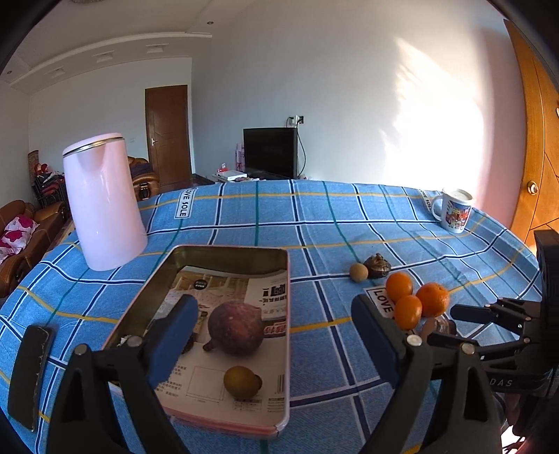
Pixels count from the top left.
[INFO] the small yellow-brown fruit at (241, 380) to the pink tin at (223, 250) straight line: 16 cm
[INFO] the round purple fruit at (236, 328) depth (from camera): 15 cm
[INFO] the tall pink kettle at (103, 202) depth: 25 cm
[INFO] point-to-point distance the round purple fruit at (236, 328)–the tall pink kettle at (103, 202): 28 cm
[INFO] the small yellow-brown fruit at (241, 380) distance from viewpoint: 13 cm
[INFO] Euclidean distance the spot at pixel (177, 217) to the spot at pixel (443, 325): 47 cm
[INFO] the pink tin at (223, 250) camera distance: 26 cm
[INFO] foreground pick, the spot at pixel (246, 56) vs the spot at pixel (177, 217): the spot at pixel (177, 217)
